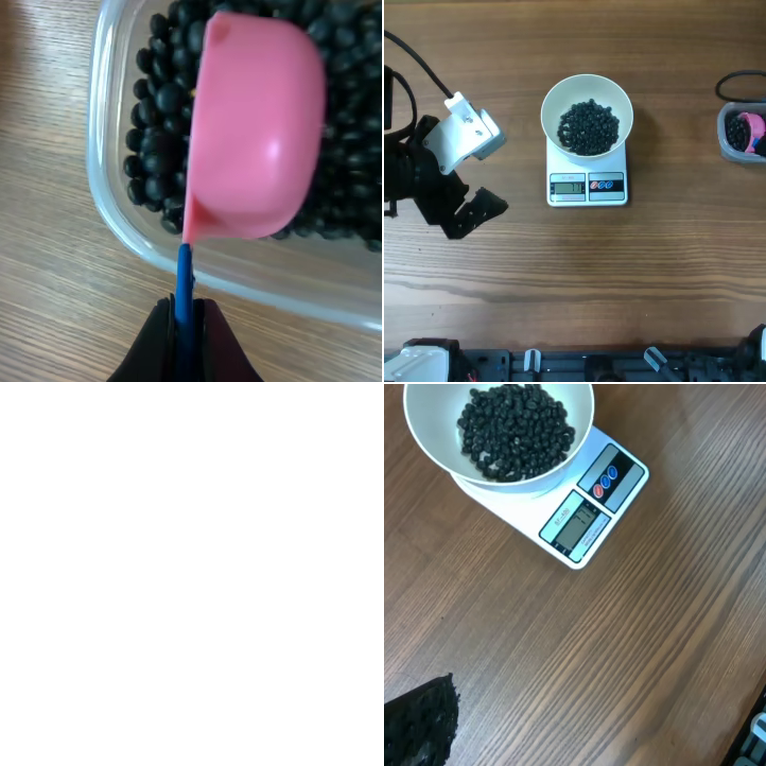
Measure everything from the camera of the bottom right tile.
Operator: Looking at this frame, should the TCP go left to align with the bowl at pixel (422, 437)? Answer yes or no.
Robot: yes
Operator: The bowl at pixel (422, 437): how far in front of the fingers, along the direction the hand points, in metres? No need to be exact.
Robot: 0.25 m
